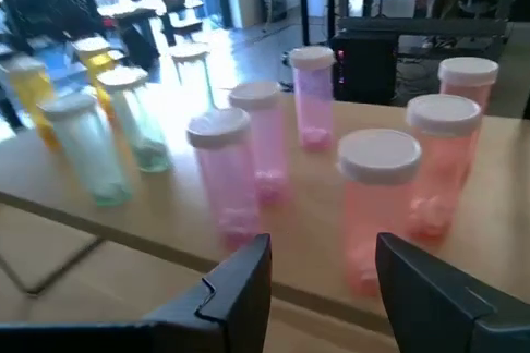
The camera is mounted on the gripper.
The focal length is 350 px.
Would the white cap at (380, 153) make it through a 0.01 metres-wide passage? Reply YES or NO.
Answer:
NO.
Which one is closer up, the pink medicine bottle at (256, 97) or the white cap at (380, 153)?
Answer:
Should be the white cap.
